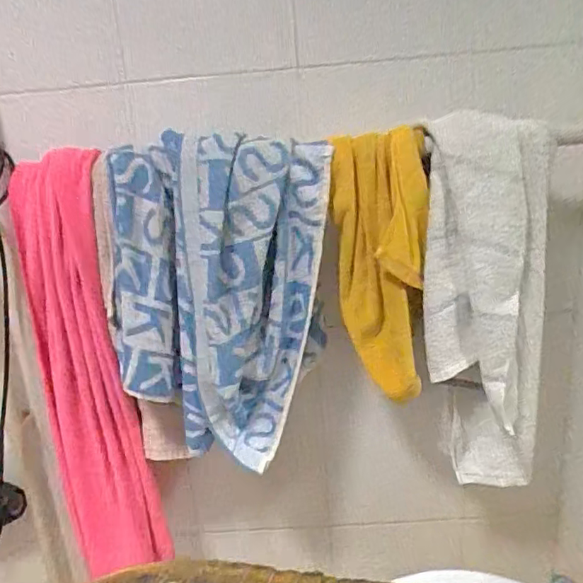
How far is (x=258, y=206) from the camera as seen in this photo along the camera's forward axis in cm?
65.4

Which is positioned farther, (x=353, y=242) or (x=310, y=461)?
(x=310, y=461)

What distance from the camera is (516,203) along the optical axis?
0.635 m

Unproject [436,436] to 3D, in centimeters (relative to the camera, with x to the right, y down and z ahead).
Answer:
(20.4, 20.4, 74.1)

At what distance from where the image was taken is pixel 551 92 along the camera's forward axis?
2.522ft

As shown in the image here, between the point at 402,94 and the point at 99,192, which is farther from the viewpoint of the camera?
the point at 402,94

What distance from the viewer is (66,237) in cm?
68.9

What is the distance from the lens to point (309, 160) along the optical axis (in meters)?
0.634

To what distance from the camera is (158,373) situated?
0.664 metres

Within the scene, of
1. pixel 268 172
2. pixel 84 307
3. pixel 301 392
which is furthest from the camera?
pixel 301 392

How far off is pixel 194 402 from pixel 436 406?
0.329m

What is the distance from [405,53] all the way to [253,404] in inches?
21.43

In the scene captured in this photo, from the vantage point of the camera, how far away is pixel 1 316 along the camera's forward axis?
0.820 meters

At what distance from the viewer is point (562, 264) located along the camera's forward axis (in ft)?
2.594

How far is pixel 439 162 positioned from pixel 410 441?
0.386m

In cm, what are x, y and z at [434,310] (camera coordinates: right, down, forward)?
(18.3, 2.5, 67.0)

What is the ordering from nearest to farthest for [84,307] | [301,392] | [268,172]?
[268,172] < [84,307] < [301,392]

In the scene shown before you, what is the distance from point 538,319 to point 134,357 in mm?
514

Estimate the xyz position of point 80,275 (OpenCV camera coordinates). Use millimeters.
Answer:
(-282, -21, 700)

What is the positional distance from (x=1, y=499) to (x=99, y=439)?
29.0cm

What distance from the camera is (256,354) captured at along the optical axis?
2.400ft

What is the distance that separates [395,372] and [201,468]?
31.1 centimetres
